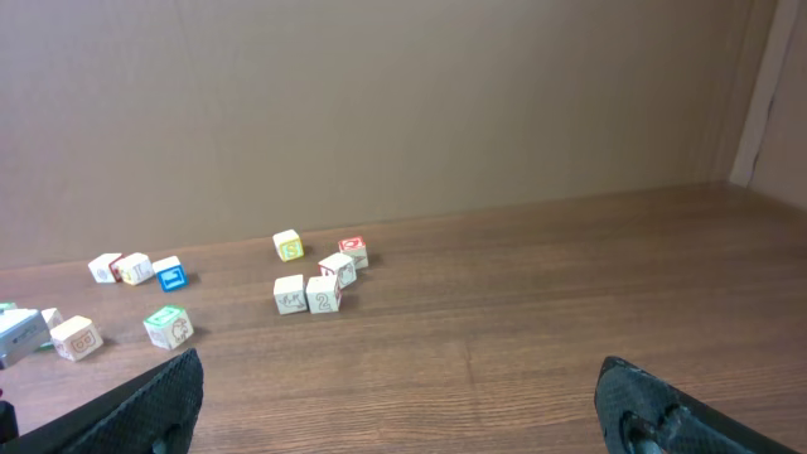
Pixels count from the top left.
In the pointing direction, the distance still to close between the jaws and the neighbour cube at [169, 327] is 0.255 m.
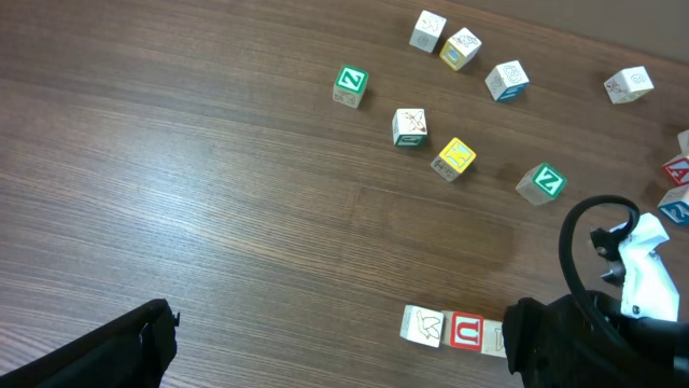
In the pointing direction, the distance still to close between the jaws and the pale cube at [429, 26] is 0.382 m.
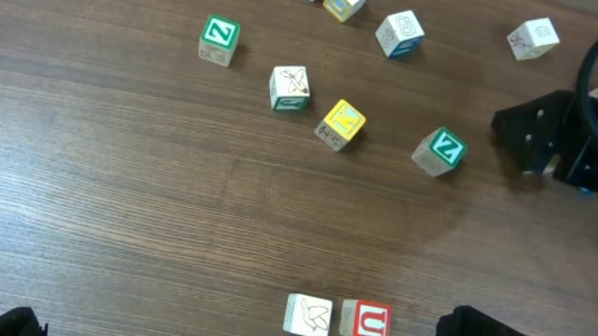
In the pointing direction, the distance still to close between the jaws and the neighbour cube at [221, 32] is 0.334 m.
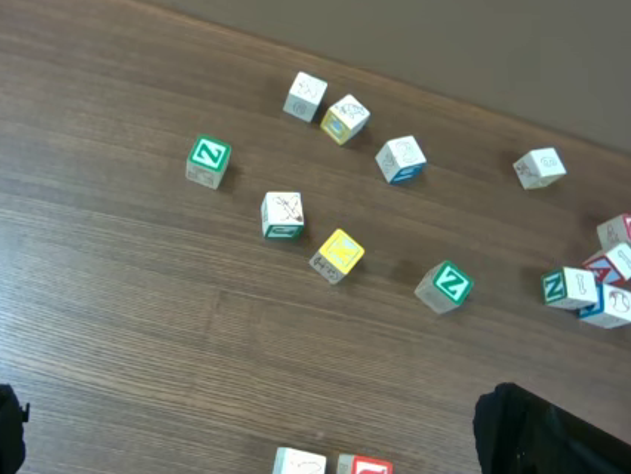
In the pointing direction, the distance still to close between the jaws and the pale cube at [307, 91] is 0.403 m.
